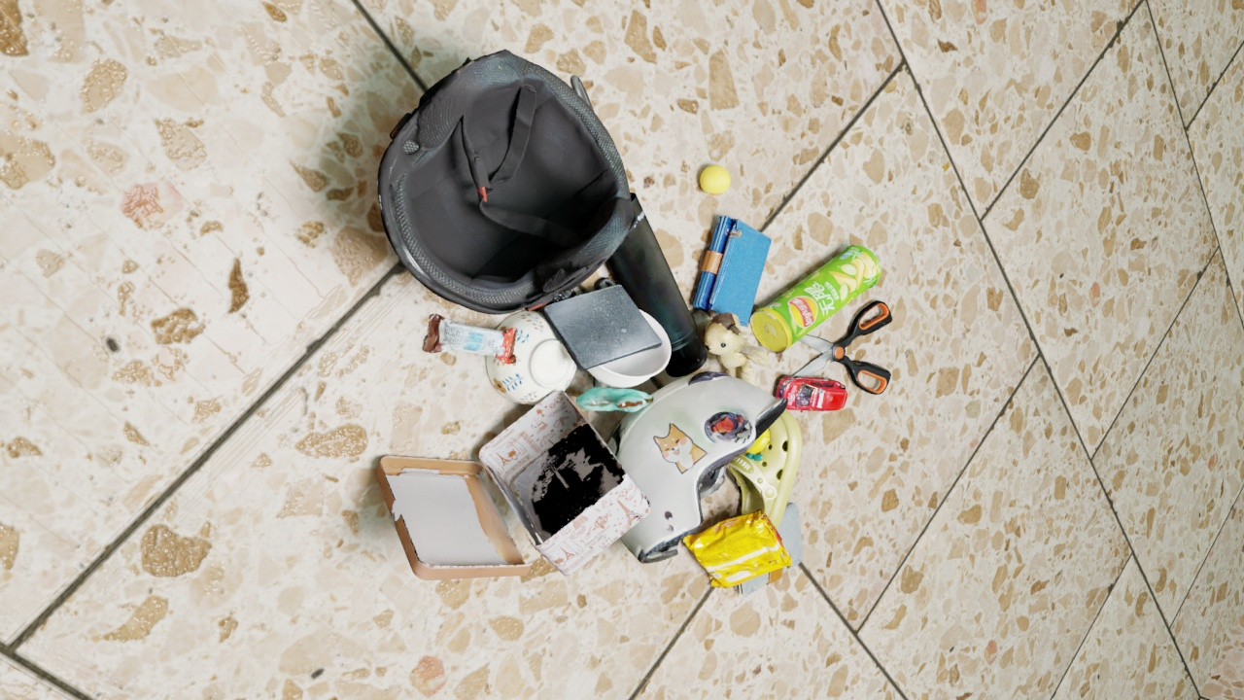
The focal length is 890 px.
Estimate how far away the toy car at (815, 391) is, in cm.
133.0
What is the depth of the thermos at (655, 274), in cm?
114.1
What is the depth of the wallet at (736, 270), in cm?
122.5
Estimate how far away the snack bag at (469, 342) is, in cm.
100.5
